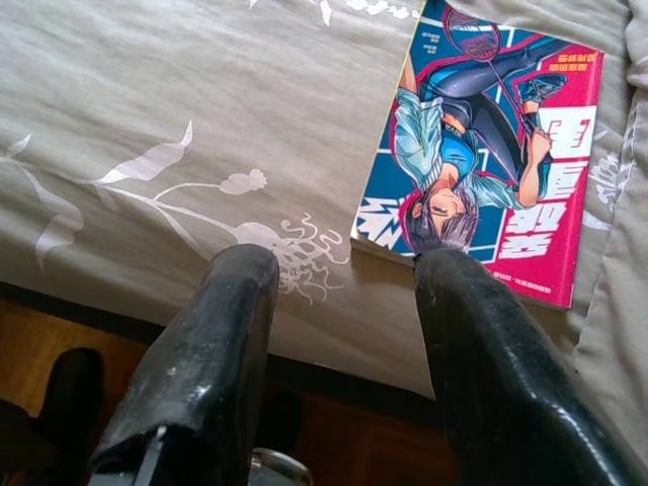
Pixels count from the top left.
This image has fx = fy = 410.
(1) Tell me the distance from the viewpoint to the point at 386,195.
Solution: 26.5 cm.
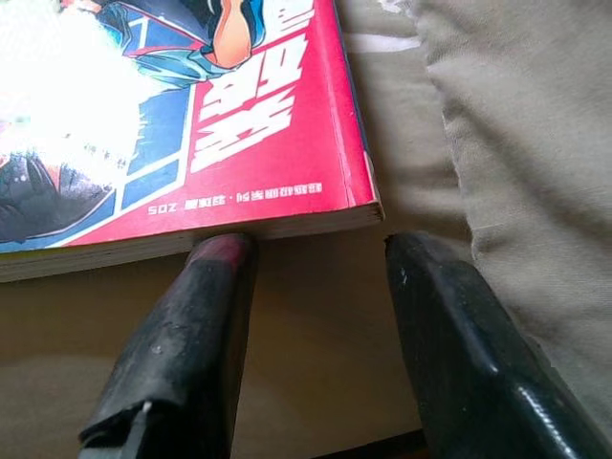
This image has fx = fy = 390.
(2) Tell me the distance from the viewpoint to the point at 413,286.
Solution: 8.7 cm.
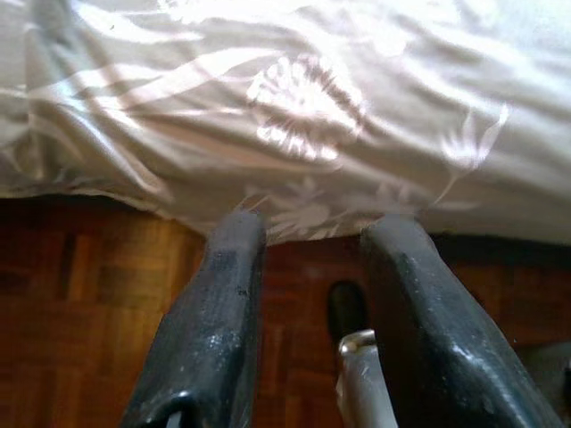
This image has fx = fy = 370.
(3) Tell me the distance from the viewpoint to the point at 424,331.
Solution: 6.1 cm.
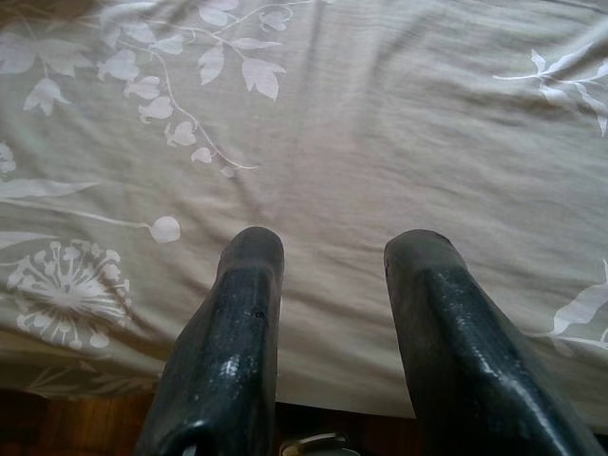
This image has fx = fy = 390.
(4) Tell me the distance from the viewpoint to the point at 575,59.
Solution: 34.1 cm.
